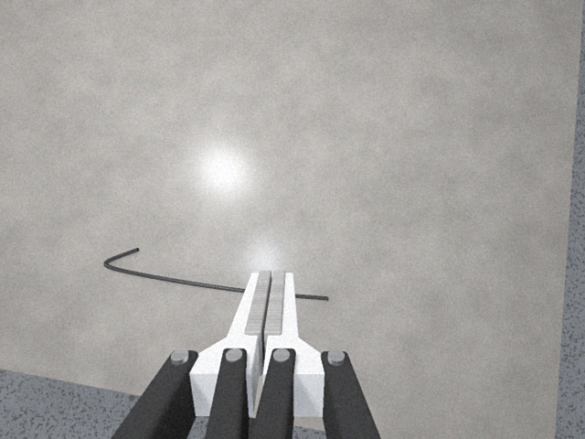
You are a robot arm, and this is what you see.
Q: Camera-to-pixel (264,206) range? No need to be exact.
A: 15in.
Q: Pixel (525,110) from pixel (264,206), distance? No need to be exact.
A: 17in.
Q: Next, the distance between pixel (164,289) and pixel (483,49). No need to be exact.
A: 24in.
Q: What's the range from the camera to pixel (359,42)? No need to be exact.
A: 17in.
